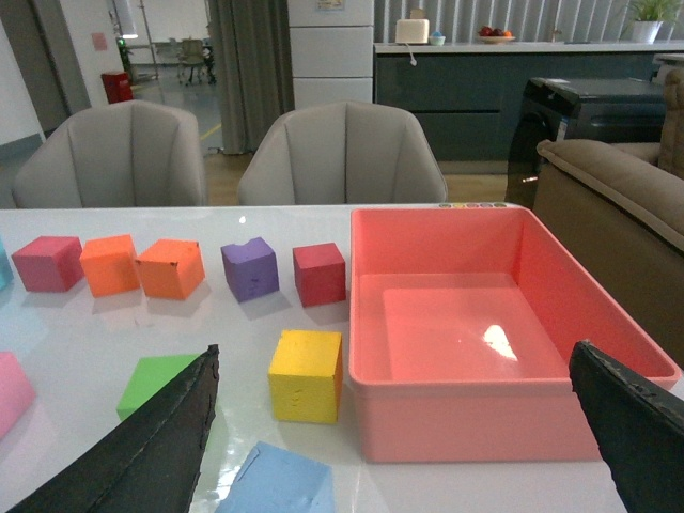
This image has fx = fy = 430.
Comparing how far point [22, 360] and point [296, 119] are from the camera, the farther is point [296, 119].
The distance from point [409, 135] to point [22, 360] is 84.6 cm.
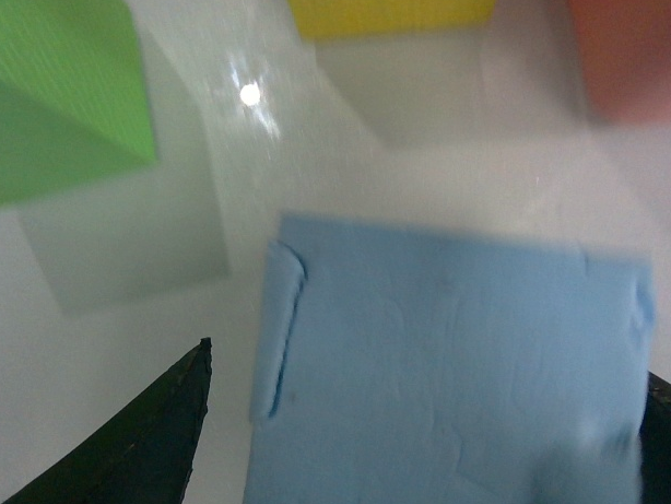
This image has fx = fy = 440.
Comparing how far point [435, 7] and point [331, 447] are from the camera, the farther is point [435, 7].
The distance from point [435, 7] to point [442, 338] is 10.6 cm.
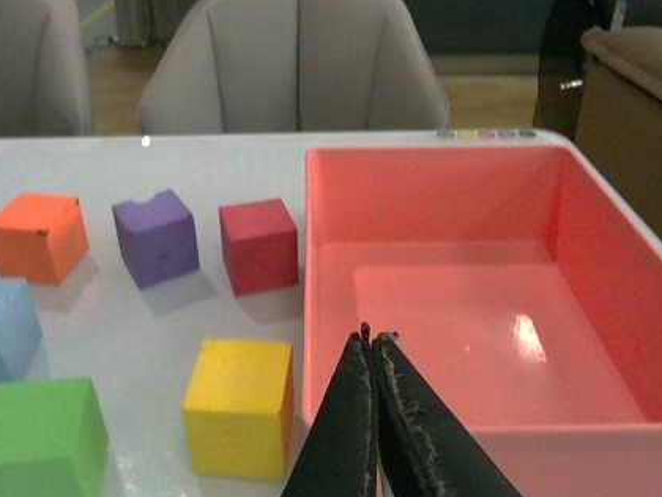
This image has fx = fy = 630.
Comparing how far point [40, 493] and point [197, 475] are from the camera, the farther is point [197, 475].
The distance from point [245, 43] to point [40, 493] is 80.5 cm.
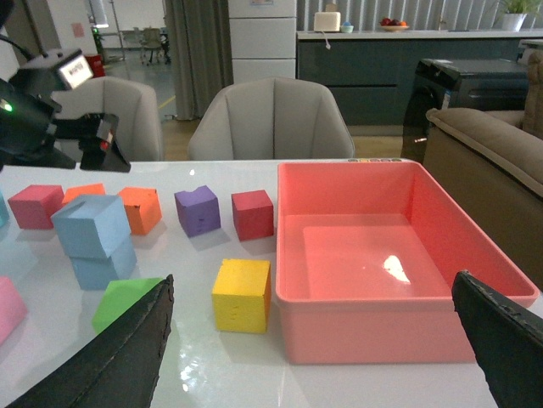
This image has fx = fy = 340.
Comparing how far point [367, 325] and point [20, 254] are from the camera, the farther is point [20, 254].
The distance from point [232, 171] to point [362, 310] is 56.5 cm.
